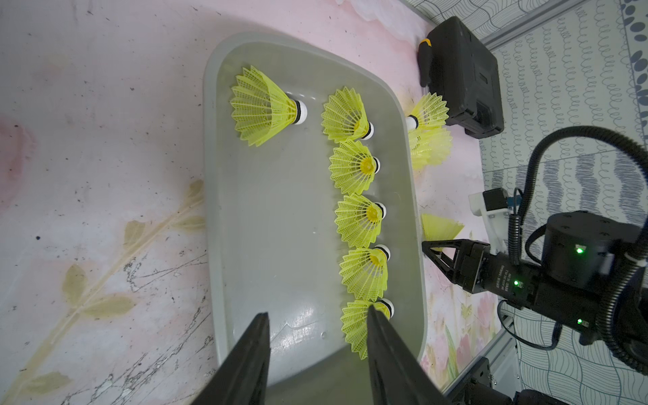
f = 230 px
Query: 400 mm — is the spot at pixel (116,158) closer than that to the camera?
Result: Yes
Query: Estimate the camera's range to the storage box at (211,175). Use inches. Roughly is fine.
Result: ~6 in
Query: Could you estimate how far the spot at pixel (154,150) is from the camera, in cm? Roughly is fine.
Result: ~20 cm
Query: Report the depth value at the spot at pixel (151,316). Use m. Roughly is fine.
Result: ~0.18 m
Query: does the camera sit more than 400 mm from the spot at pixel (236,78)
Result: No
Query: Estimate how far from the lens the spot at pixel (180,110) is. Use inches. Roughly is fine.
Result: ~8 in
